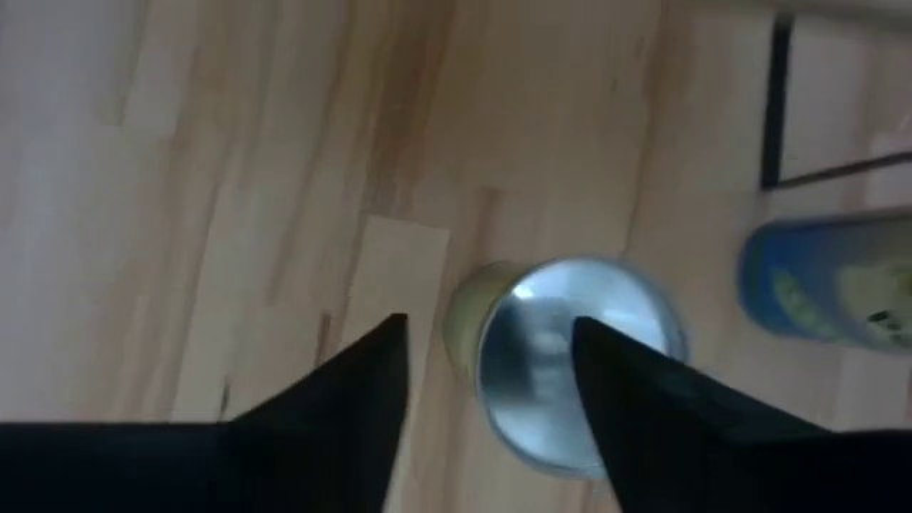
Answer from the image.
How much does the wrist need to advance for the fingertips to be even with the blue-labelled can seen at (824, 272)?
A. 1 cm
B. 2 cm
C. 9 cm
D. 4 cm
C
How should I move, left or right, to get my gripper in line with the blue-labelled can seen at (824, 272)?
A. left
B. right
B
